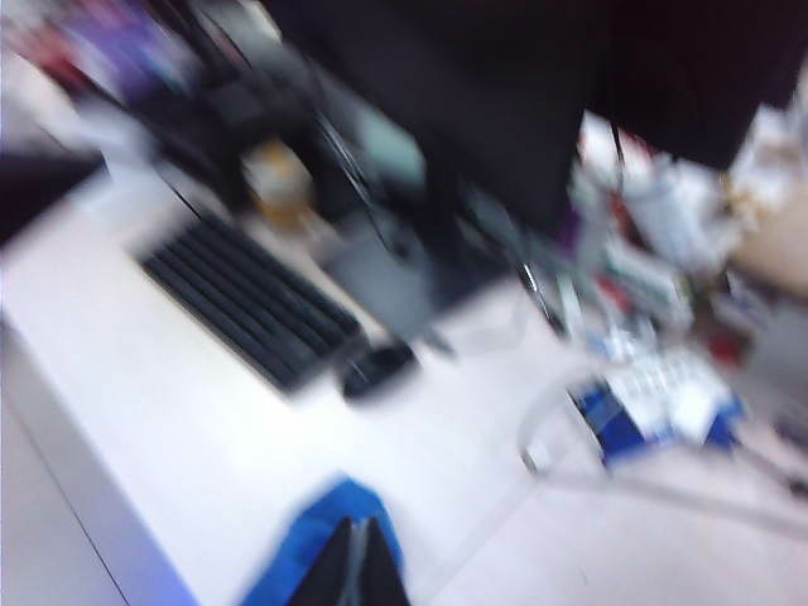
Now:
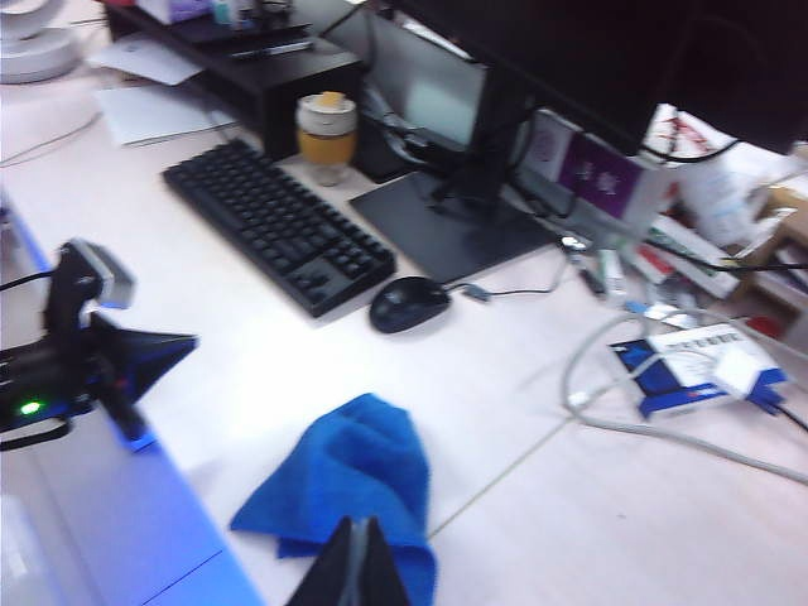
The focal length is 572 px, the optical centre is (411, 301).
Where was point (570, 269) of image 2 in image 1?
[530, 305]
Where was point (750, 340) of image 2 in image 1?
[707, 372]
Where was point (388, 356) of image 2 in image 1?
[358, 431]
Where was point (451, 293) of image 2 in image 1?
[417, 347]
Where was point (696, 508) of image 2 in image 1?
[657, 560]
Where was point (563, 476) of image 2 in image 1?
[530, 542]
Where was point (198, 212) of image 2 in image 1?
[164, 293]
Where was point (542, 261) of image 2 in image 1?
[502, 300]
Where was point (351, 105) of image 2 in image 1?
[301, 164]
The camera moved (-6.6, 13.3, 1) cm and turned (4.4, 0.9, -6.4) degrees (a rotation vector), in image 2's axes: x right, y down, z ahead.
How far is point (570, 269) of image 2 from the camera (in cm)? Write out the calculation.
Same point in image 1: (530, 305)
Lens distortion: small
Corrected for the turn = (530, 305) rotated by (-4.4, -0.9, 6.4) degrees = (518, 362)
Disparity in y = 362 - 269 = 93 px
Pixels from centre = 362 - 301 = 61 px
Depth = (focal length * move down - pixels from centre * move ahead) / disparity = (572 * 13.3 - 61 * 1) / 93 = (7607.6 - 61) / 93 = 7546.6 / 93 = 81.1 cm
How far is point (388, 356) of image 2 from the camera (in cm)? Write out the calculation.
Same point in image 1: (358, 431)
Lens distortion: small
Corrected for the turn = (358, 431) rotated by (-4.4, -0.9, 6.4) degrees = (331, 471)
Disparity in y = 471 - 356 = 115 px
Pixels from centre = 471 - 301 = 170 px
Depth = (focal length * move down - pixels from centre * move ahead) / disparity = (572 * 13.3 - 170 * 1) / 115 = (7607.6 - 170) / 115 = 7437.6 / 115 = 64.7 cm
